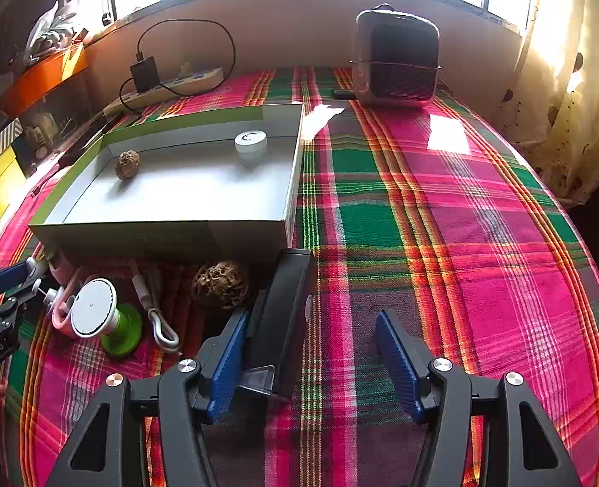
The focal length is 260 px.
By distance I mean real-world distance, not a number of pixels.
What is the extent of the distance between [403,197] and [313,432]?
15.8 centimetres

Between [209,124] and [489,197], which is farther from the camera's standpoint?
[209,124]

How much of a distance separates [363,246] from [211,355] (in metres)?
0.105

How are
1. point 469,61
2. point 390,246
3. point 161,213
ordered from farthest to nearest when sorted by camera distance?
point 469,61, point 161,213, point 390,246

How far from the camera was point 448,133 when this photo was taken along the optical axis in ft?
0.828

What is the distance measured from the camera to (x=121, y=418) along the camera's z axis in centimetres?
4.7

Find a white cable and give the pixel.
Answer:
(157, 316)

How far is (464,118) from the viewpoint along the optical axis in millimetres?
294

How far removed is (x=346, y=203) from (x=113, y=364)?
0.180m

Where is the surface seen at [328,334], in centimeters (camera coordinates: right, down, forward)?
(1.3, 4.3, 11.9)

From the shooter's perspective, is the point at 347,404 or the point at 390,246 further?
the point at 390,246

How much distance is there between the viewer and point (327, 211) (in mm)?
170

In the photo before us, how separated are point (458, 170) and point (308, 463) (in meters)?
0.249

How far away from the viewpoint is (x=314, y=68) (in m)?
0.441

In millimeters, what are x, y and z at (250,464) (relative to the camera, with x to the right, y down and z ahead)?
(-22, 94, 80)

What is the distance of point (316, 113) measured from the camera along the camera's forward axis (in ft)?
0.901

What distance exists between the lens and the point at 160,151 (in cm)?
23.8

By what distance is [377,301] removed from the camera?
0.129 meters

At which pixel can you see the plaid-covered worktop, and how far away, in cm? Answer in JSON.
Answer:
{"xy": [462, 218], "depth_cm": 16.3}
